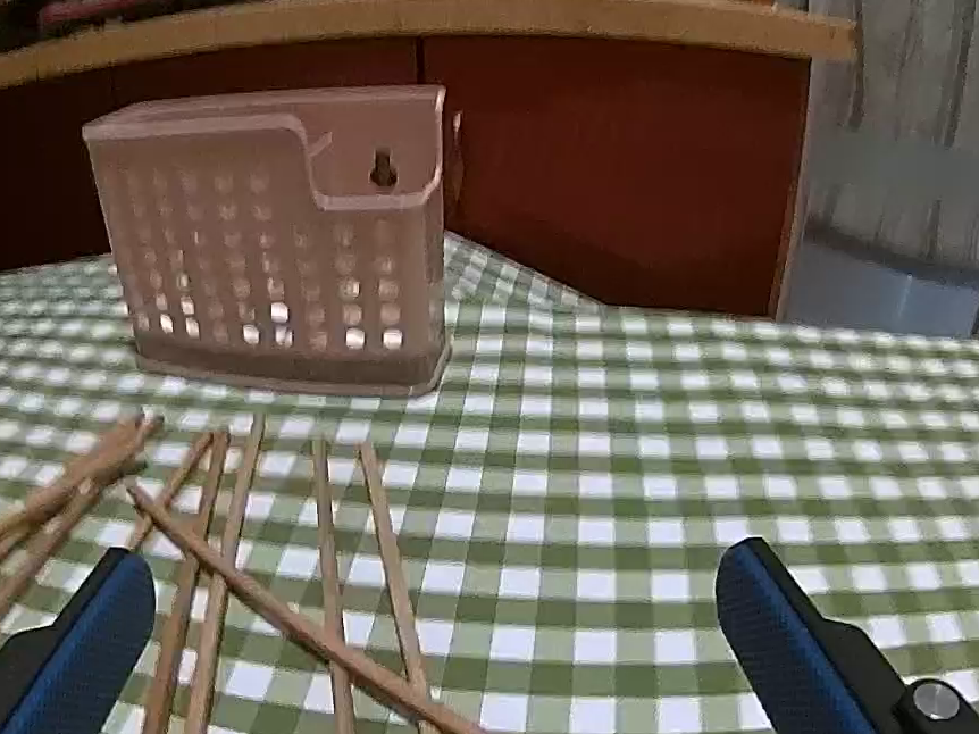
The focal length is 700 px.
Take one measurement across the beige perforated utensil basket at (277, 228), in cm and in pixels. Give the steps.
Real size ~ 15.9 cm
Edges: (262, 92), (269, 385)
Size in pixels = sqrt((269 - 262)**2 + (385 - 92)**2) = 293 px
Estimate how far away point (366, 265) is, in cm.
32.2
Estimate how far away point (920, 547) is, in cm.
24.0
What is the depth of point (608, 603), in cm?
23.9
